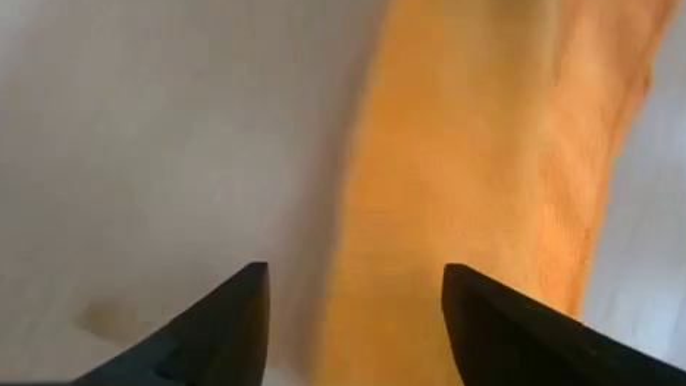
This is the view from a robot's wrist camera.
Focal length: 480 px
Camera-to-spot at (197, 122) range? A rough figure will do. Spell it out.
twelve centimetres

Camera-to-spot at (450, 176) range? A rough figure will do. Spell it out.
seventeen centimetres

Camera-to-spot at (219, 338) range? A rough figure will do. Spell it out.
seven centimetres

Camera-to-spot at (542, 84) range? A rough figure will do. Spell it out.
nineteen centimetres

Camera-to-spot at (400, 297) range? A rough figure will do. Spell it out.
fifteen centimetres

